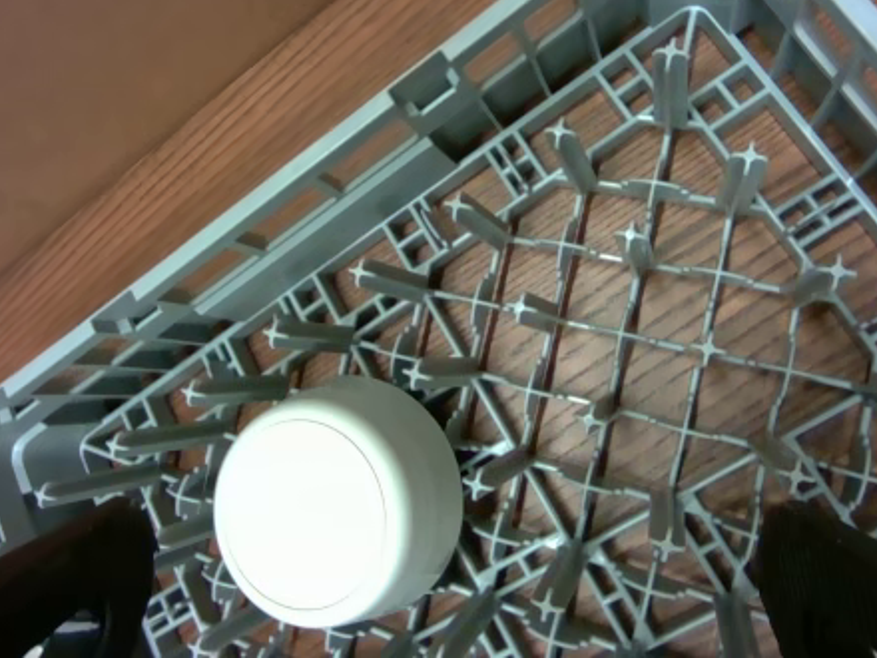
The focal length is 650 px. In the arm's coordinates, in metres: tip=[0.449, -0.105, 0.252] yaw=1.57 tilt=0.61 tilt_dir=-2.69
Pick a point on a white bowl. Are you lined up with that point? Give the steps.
White bowl: at (337, 499)
Where the gripper would land if it went straight down: (598, 421)
Error right in the picture ~ -0.101 m
Error up in the picture ~ -0.030 m
Picture right, in the arm's axes = (cos(yaw), sin(yaw)) = (cos(1.57), sin(1.57)) = (0.001, 1.000)
Picture up, in the arm's axes = (-sin(yaw), cos(yaw)) = (-1.000, 0.001)
Move = error right * picture right + error up * picture up = -0.101 * (0.001, 1.000) + (-0.030) * (-1.000, 0.001) = (0.030, -0.101) m
New position = tip + move = (0.449, -0.105) + (0.030, -0.101) = (0.479, -0.206) m
Distance to move = sqrt(0.030**2 + (-0.101)**2) = 0.105 m
Lined up (within 0.02 m)? 0.105 >= 0.02, so no
